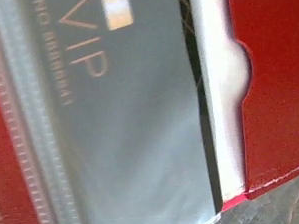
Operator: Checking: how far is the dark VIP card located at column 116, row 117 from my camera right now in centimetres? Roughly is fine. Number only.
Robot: 10
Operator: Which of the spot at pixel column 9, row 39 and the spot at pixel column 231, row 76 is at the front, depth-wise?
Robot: spot at pixel column 9, row 39
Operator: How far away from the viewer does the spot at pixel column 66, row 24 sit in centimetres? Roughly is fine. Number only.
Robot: 9
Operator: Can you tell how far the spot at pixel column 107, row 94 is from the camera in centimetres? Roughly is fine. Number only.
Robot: 10
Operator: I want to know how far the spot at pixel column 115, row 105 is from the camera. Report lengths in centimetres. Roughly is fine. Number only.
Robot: 10
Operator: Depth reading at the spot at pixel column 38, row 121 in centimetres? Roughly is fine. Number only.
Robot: 9
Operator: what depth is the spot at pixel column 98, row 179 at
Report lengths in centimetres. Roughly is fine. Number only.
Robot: 10
